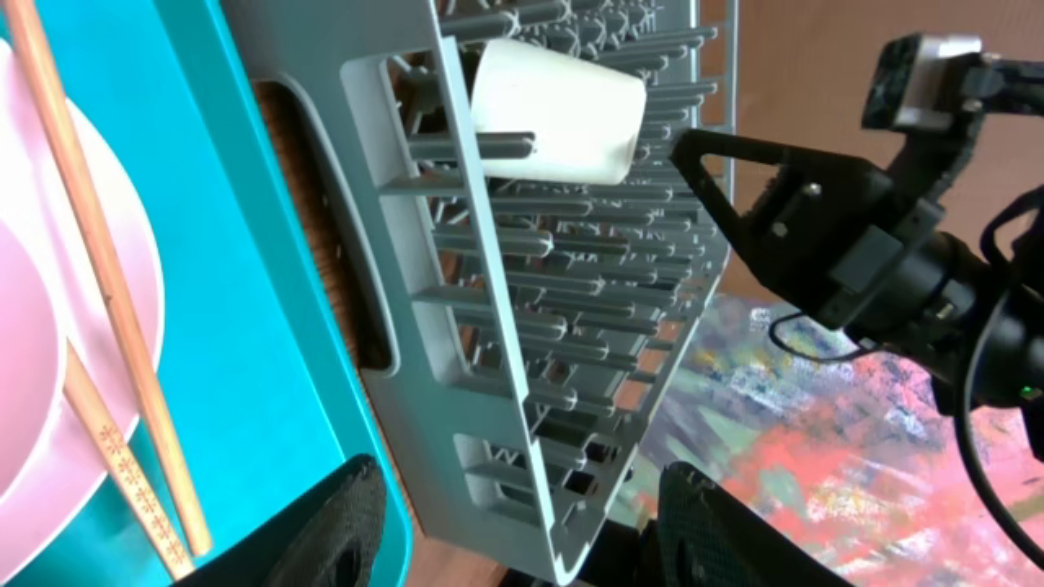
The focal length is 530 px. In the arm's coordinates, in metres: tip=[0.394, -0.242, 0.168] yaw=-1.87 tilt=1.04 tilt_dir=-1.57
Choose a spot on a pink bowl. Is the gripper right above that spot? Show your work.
Pink bowl: at (30, 325)
Going straight down, the gripper lands at: (137, 349)
Error right in the picture ≈ -0.028 m
Error up in the picture ≈ 0.015 m
Picture right, in the arm's axes = (cos(yaw), sin(yaw)) = (cos(-1.87), sin(-1.87)) = (-0.295, -0.956)
Picture up, in the arm's axes = (-sin(yaw), cos(yaw)) = (0.956, -0.295)
Move = error right * picture right + error up * picture up = -0.028 * (-0.295, -0.956) + 0.015 * (0.956, -0.295) = (0.023, 0.022) m
New position = tip + move = (0.394, -0.242) + (0.023, 0.022) = (0.417, -0.220) m
Length of the move = sqrt(0.023^2 + 0.022^2) = 0.032 m
Lined up (within 0.02 m)? 0.032 >= 0.02, so no
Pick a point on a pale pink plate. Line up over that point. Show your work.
Pale pink plate: at (59, 481)
Going straight down, the gripper lands at: (137, 349)
Error right in the picture ≈ -0.022 m
Error up in the picture ≈ -0.040 m
Picture right, in the arm's axes = (cos(yaw), sin(yaw)) = (cos(-1.87), sin(-1.87)) = (-0.295, -0.956)
Picture up, in the arm's axes = (-sin(yaw), cos(yaw)) = (0.956, -0.295)
Move = error right * picture right + error up * picture up = -0.022 * (-0.295, -0.956) + (-0.040) * (0.956, -0.295) = (-0.032, 0.033) m
New position = tip + move = (0.394, -0.242) + (-0.032, 0.033) = (0.362, -0.209) m
Length of the move = sqrt((-0.032)^2 + 0.033^2) = 0.046 m
Lined up to begin with (within 0.02 m)? 0.046 >= 0.02, so no
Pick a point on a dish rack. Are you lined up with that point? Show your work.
Dish rack: at (542, 282)
Going straight down, the gripper lands at: (137, 349)
Error right in the picture ≈ 0.239 m
Error up in the picture ≈ -0.011 m, ignoring height (the point only appears above the landing spot because of the viewpoint)
Picture right, in the arm's axes = (cos(yaw), sin(yaw)) = (cos(-1.87), sin(-1.87)) = (-0.295, -0.956)
Picture up, in the arm's axes = (-sin(yaw), cos(yaw)) = (0.956, -0.295)
Move = error right * picture right + error up * picture up = 0.239 * (-0.295, -0.956) + (-0.011) * (0.956, -0.295) = (-0.081, -0.225) m
New position = tip + move = (0.394, -0.242) + (-0.081, -0.225) = (0.313, -0.467) m
Length of the move = sqrt((-0.081)^2 + (-0.225)^2) = 0.239 m
Lined up (within 0.02 m)? 0.239 >= 0.02, so no
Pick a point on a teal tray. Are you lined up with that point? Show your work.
Teal tray: at (266, 400)
Going straight down, the gripper lands at: (137, 349)
Error right in the picture ≈ 0.061 m
Error up in the picture ≈ -0.046 m
Picture right, in the arm's axes = (cos(yaw), sin(yaw)) = (cos(-1.87), sin(-1.87)) = (-0.295, -0.956)
Picture up, in the arm's axes = (-sin(yaw), cos(yaw)) = (0.956, -0.295)
Move = error right * picture right + error up * picture up = 0.061 * (-0.295, -0.956) + (-0.046) * (0.956, -0.295) = (-0.062, -0.045) m
New position = tip + move = (0.394, -0.242) + (-0.062, -0.045) = (0.332, -0.287) m
Length of the move = sqrt((-0.062)^2 + (-0.045)^2) = 0.077 m
Lined up (within 0.02 m)? 0.077 >= 0.02, so no
